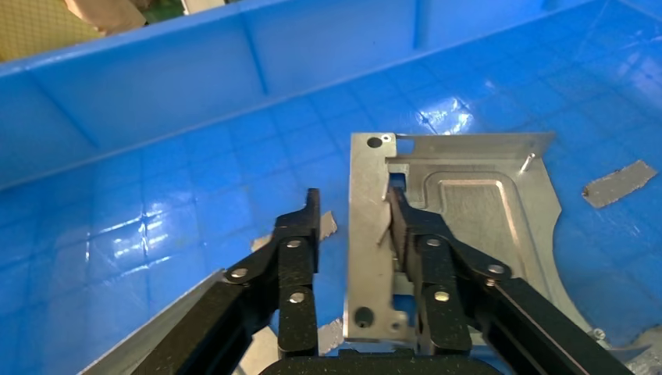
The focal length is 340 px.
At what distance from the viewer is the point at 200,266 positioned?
0.812 ft

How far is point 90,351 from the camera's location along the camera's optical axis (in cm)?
21.9

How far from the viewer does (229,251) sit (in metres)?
0.252

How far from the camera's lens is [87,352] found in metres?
0.219

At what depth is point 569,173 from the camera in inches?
10.52

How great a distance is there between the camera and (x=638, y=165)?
0.265m

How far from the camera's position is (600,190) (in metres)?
0.255

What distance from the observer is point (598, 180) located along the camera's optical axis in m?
0.260

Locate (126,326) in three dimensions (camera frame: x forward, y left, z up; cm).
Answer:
(22.6, 13.8, -9.1)

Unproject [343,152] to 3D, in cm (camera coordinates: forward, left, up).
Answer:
(30.3, -1.0, 3.5)

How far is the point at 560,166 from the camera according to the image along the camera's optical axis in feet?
0.893
